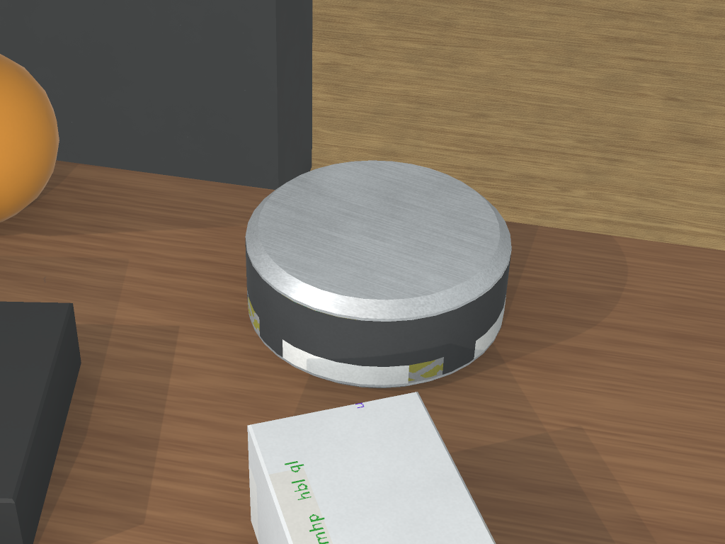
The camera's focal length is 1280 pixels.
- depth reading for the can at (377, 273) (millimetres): 387
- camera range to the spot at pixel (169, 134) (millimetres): 1672
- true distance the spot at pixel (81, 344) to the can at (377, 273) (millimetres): 100
